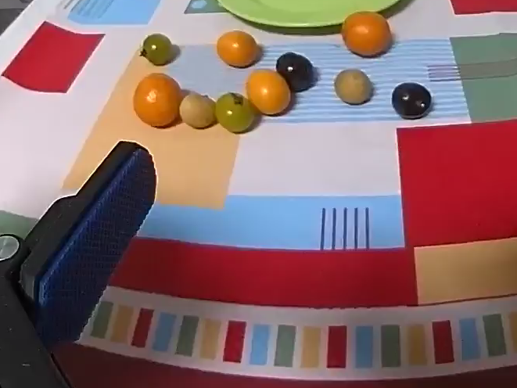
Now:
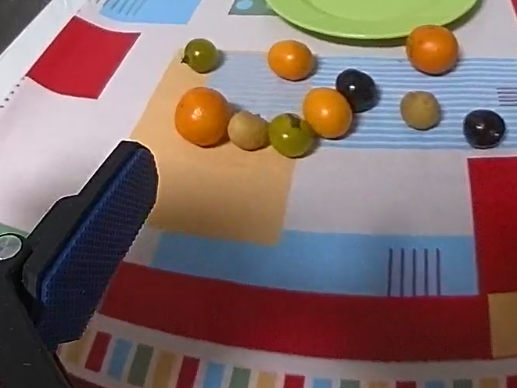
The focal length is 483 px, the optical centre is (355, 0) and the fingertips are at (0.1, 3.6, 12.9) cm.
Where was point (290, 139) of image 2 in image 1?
[234, 116]
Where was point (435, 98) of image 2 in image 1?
[367, 76]
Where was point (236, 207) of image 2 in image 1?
[186, 177]
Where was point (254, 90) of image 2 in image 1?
[205, 77]
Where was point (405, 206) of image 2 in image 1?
[338, 170]
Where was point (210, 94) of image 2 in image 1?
[164, 79]
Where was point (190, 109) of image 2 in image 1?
[145, 92]
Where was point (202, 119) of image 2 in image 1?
[156, 101]
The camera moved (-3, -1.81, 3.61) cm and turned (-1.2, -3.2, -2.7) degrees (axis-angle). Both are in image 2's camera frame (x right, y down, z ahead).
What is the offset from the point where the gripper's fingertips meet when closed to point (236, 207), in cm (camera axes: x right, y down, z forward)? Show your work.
In image 1: (186, 177)
Lens distortion: significant, but it mostly cancels in the depth
Corrected for the turn = (186, 177) rotated by (1.2, 3.2, 2.7) degrees = (209, 155)
Shift in y = 155 - 207 = -52 px
Pixels from centre = 155 - 0 = 155 px
Depth = (focal length * move down - pixels from centre * move ahead) / shift = (483 * (-1.81) - 155 * 3.61) / (-52) = (-874.23 - 559.55) / (-52) = -1433.78 / (-52) = 27.6 cm
Right of the camera ≈ -7.4 cm
Down from the camera ≈ 12.9 cm
Offset = (right, down, depth) - fingertips = (-7.4, 12.9, 27.6) - (0.1, 3.6, 12.9) = (-7.5, 9.3, 14.7) cm
If I closed now, would that point be between the fingertips? no
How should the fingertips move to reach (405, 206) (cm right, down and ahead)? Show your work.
In image 1: (338, 170)
Lens distortion: too large to triangulate
Depth by eye ≈ 27.2 cm
Right of the camera ≈ 3.0 cm
Down from the camera ≈ 12.4 cm
Offset = (right, down, depth) - fingertips = (3.0, 12.4, 27.2) - (0.1, 3.6, 12.9) = (2.9, 8.8, 14.3) cm
If I closed now, would that point be between the fingertips? no
